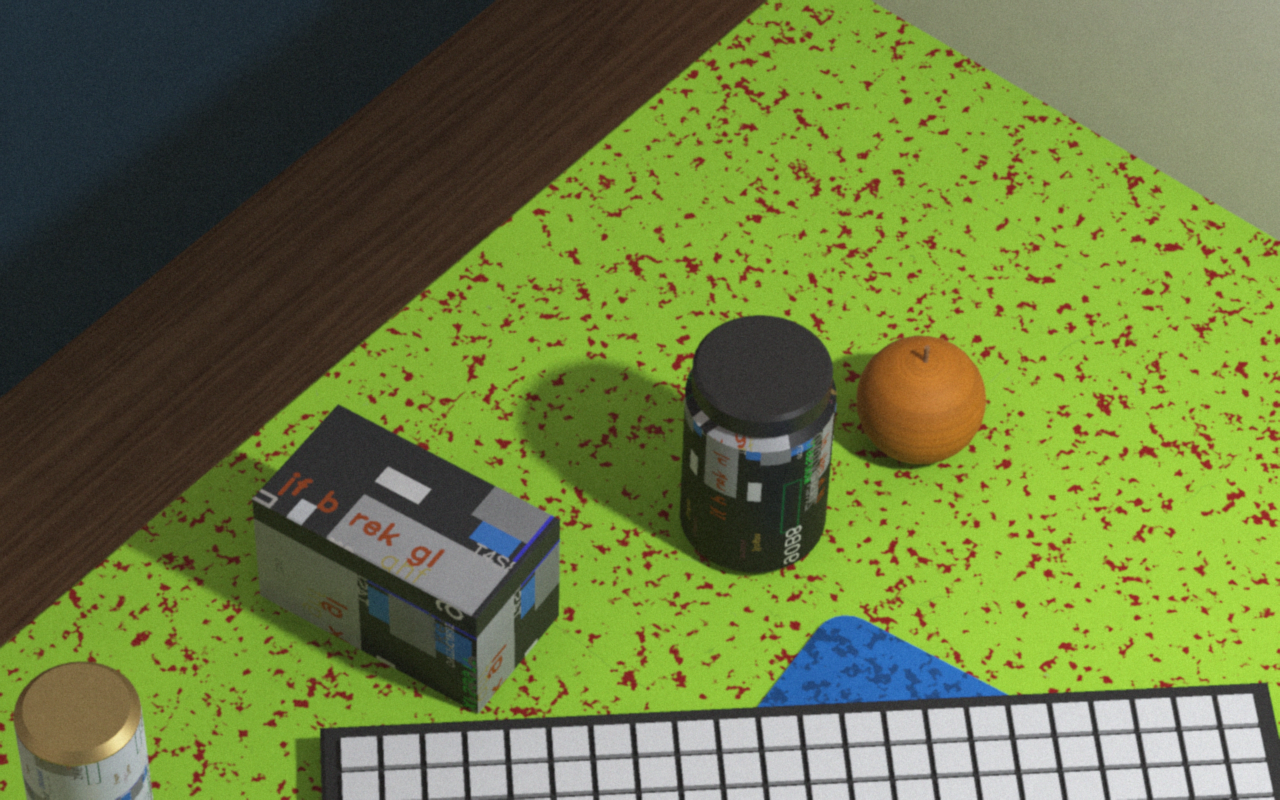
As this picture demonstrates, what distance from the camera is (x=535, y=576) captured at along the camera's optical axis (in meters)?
1.832

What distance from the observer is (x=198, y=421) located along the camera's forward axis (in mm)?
2886

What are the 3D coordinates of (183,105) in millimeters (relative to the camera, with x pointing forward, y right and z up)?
(2882, -326, 210)

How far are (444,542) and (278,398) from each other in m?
1.100

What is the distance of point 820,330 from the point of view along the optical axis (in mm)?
2000

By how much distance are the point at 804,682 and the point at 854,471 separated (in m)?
0.130

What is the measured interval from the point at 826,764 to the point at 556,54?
139.7 cm

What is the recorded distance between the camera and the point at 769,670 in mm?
1866

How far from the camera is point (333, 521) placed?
1.823 metres

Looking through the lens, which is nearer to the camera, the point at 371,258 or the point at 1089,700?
the point at 1089,700

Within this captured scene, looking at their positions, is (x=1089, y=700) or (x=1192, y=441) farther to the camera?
(x=1192, y=441)

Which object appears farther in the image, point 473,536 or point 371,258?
point 371,258

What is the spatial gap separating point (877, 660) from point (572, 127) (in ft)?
4.153

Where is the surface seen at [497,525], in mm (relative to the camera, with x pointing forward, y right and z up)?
(1824, -64, -57)

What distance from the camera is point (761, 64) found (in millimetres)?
2118

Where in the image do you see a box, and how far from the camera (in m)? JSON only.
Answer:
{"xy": [407, 557], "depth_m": 1.811}

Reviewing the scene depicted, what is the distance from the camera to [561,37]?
3142 mm

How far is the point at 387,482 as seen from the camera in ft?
6.031
